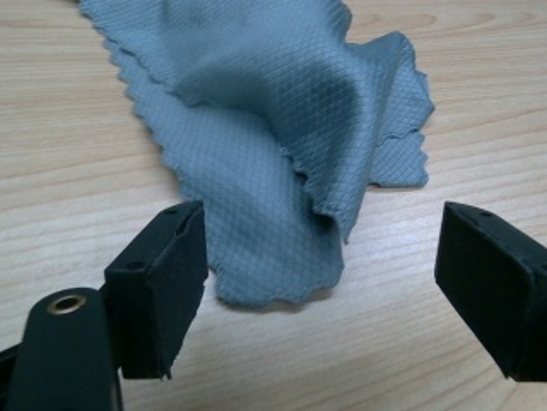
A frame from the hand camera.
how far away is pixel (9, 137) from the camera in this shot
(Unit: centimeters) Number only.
15.3
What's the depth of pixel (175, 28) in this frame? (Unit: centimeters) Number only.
19.0
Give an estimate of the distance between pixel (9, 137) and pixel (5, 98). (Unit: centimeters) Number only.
2.5
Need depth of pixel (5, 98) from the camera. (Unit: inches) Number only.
6.5
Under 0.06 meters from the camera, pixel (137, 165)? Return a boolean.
False
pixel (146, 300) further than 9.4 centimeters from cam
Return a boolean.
False
